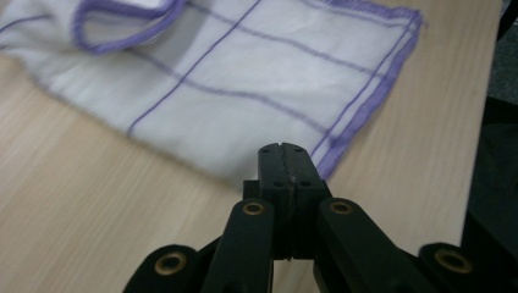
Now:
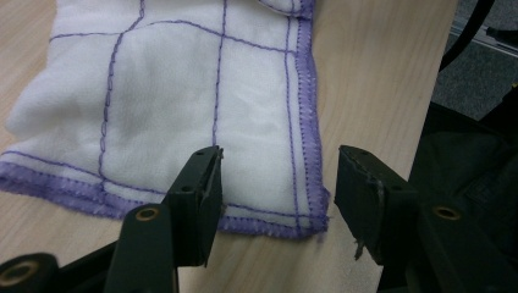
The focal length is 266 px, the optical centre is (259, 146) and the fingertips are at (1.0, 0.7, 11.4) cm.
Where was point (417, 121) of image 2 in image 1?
[473, 118]
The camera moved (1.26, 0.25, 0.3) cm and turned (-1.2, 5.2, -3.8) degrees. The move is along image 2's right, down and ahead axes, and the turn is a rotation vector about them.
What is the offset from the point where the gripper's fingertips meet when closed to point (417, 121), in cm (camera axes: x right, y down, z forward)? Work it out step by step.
In image 1: (473, 118)
Lens distortion: small
Without the rotation = (473, 118) rotated by (1.2, -5.2, 3.8) degrees = (438, 127)
Parallax in x = 438 - 417 = 21 px
Pixels from centre = 438 - 259 = 179 px
Depth = (focal length * move right - pixels from centre * move ahead) / parallax = (266 * 1.26 - 179 * 0.3) / 21 = (335.16 - 53.7) / 21 = 281.46 / 21 = 13.4 cm
Right of the camera = (x - centre x) * depth / focal length = (417 - 259) * 13.4 / 266 = 8.0 cm
Down from the camera = (y - centre y) * depth / focal length = (121 - 146) * 13.4 / 266 = -1.3 cm
Offset = (right, down, depth) - fingertips = (8.0, -1.3, 13.4) - (1.0, 0.7, 11.4) = (7.0, -2.0, 2.0) cm
Would closing now pinch that exact spot? no
